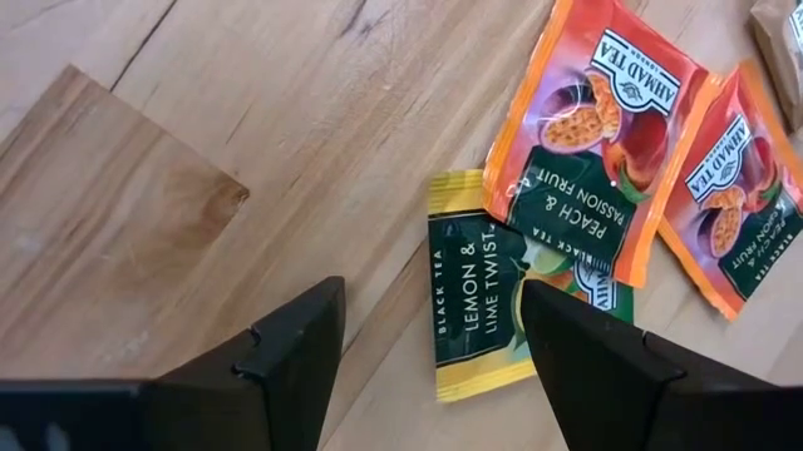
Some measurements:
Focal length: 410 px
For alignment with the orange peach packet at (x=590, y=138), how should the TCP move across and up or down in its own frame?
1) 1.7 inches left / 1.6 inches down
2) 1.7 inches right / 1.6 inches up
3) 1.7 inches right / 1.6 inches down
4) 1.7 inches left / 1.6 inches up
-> 2
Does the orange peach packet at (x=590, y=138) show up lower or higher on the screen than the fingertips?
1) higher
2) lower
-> 1
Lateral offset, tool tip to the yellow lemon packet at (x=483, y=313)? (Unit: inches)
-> 0.5 inches right
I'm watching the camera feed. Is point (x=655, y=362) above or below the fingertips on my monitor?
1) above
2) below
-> 2
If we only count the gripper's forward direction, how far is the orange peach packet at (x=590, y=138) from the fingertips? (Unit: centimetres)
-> 2.1 centimetres
